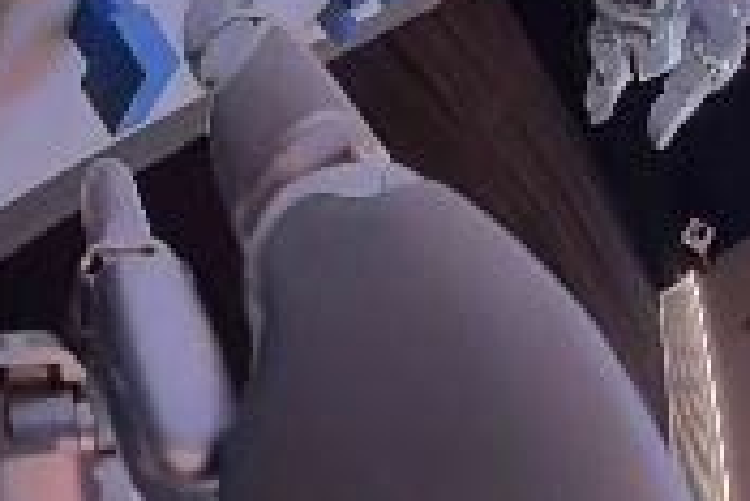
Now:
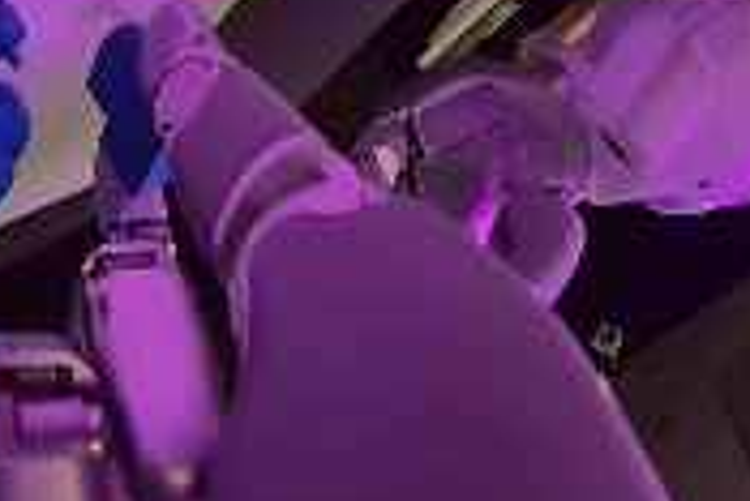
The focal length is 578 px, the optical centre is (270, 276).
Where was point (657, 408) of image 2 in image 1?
[745, 302]
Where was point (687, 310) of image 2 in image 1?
out of view
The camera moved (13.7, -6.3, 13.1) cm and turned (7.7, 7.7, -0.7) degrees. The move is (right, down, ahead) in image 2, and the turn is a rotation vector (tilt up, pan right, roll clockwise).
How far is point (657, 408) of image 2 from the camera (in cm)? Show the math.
Match in image 1: (745, 302)
Lens distortion: too large to triangulate
Estimated depth ≈ 240.8 cm
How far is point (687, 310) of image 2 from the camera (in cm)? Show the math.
Match in image 1: out of view, so can't triangulate
Estimated depth ≈ 267.7 cm
